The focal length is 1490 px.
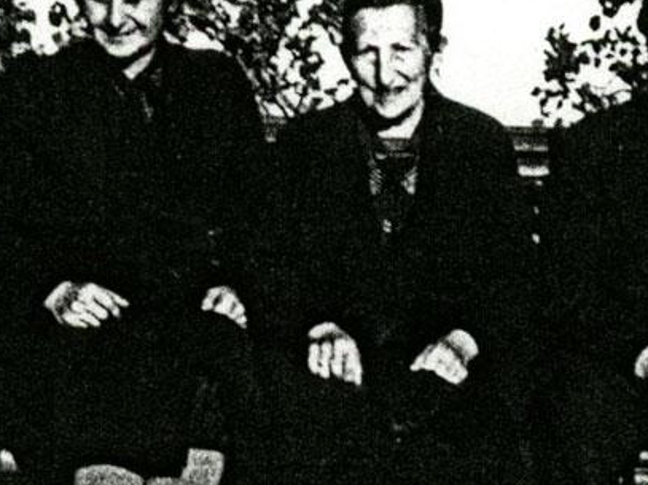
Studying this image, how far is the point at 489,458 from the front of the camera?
3.57 m

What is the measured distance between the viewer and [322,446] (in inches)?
139

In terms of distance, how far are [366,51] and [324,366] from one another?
82 cm

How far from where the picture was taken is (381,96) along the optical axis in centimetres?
383

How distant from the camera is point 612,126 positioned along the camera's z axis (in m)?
3.80

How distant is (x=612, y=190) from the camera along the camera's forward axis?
3.74 metres

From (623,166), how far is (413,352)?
2.34 feet

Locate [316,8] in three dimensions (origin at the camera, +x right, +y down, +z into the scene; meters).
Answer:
(-0.03, -0.77, 4.96)

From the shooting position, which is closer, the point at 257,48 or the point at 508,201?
the point at 508,201

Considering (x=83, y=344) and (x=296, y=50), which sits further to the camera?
(x=296, y=50)

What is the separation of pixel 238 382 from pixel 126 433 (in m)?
0.29

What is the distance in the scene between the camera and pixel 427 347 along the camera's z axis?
12.0 feet

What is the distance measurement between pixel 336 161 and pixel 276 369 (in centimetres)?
57

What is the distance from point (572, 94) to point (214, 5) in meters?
1.28

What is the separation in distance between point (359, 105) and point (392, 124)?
10 cm

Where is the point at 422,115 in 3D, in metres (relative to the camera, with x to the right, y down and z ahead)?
(0.26, -0.33, 3.91)

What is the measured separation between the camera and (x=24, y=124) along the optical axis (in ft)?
13.1

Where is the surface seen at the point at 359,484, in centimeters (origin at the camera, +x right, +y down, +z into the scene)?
(8, 57, 351)

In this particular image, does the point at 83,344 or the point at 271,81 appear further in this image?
the point at 271,81

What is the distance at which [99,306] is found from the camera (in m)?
3.71

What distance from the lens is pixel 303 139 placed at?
3875 mm
